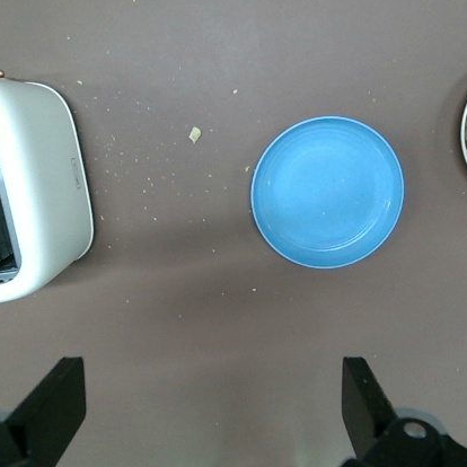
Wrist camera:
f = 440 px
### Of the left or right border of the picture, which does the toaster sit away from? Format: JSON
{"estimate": "right"}

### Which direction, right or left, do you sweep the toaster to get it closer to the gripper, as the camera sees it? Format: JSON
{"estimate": "right"}

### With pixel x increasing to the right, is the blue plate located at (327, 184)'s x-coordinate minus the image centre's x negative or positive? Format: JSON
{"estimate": "positive"}

